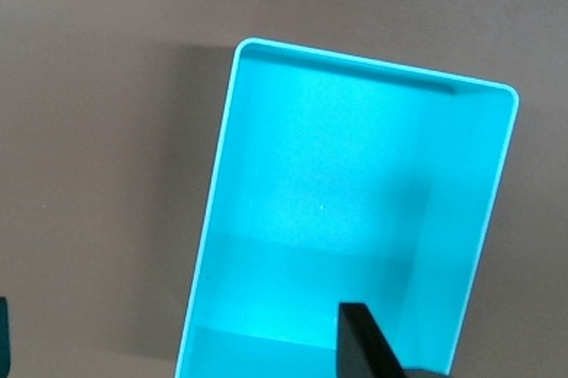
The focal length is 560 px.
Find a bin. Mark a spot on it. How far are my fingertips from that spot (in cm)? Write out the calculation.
Where the fingertips would meet: pixel (178, 312), depth ≈ 16.4 cm
Bin: pixel (349, 236), depth ≈ 58.4 cm
Forward = object depth - fingertip depth = 58.4 - 16.4 = 42.0 cm
Right of the fingertips ≈ 15.2 cm
Down from the fingertips ≈ 7.5 cm
Total distance = √(forward² + right² + down²) = √(42.0² + 15.2² + 7.5²) = 45.3 cm
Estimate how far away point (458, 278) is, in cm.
50.7
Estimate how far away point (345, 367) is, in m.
0.137
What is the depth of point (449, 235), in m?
0.534
